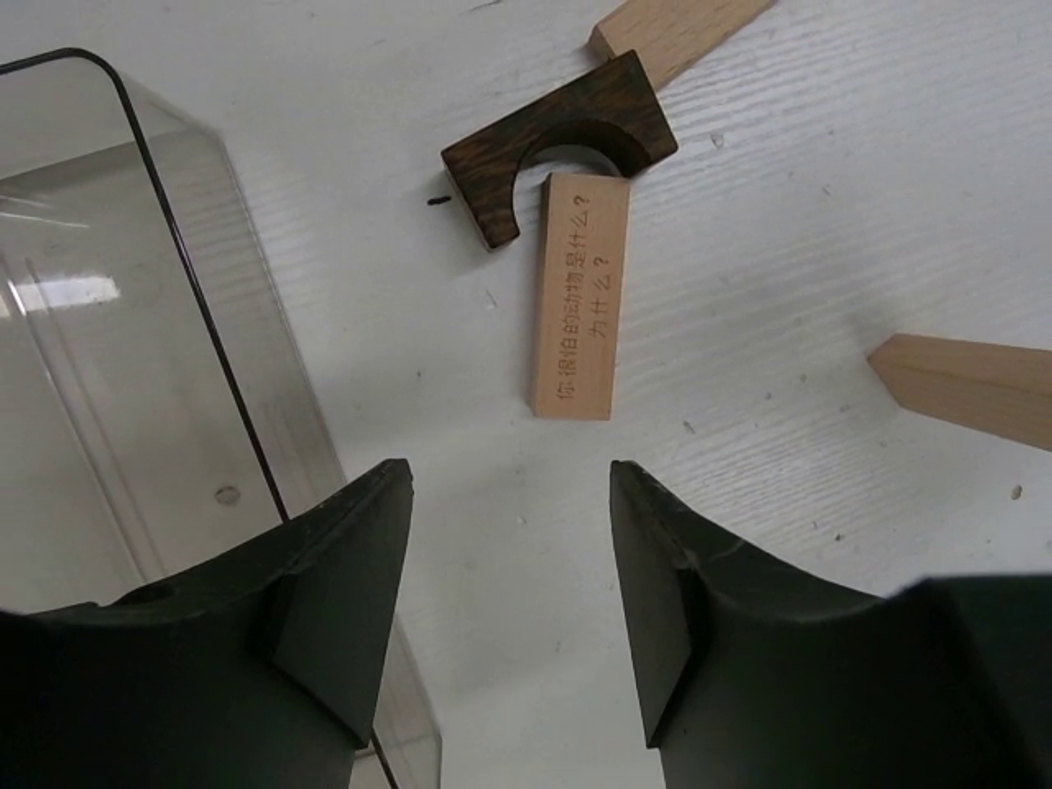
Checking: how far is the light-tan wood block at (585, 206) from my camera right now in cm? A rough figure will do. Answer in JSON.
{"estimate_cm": 19}

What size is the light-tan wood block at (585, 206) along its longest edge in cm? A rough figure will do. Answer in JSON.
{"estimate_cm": 7}

